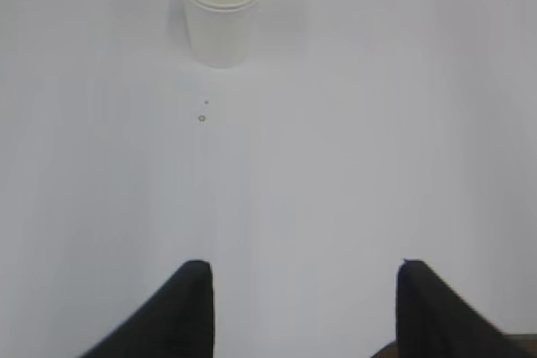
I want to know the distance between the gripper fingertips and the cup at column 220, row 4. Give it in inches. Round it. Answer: My estimate: 14 in.
